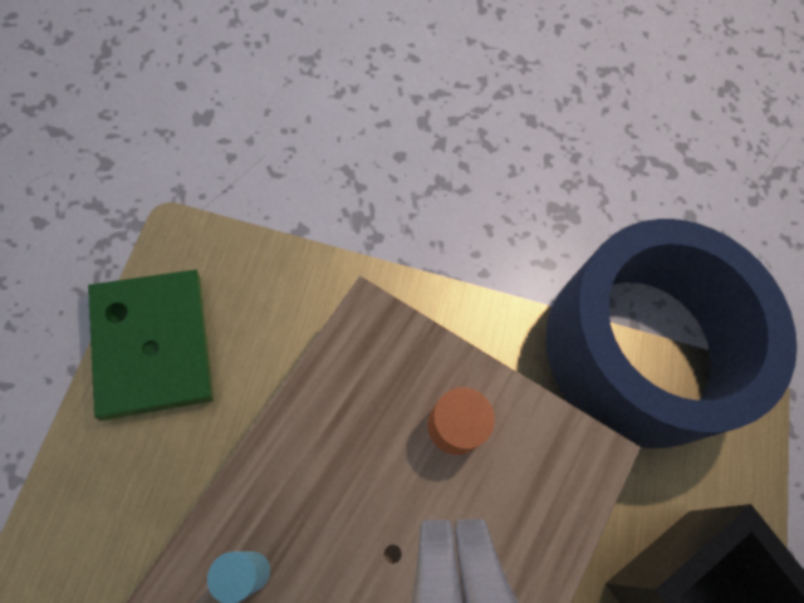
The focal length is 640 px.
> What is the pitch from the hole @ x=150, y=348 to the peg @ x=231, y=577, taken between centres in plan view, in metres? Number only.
0.112
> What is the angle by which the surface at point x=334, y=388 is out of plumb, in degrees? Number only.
90
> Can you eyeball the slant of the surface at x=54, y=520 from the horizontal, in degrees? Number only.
0
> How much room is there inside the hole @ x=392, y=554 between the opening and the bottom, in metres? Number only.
0.006
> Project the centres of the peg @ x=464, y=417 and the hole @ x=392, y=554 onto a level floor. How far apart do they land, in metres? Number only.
0.057
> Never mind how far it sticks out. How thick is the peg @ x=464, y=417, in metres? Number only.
0.025
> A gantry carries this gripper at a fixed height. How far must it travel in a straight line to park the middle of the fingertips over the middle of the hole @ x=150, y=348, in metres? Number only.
0.141
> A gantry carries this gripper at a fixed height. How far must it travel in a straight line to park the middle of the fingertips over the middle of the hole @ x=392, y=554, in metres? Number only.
0.006
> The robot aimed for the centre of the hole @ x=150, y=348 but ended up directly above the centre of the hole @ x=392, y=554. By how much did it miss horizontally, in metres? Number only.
0.143
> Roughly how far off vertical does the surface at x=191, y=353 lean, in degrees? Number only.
90
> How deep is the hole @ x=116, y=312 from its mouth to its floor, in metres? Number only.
0.008
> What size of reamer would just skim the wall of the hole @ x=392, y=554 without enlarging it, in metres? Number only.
0.007
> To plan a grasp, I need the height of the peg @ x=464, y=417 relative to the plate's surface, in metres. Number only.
0.018
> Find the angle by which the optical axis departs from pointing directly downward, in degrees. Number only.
22
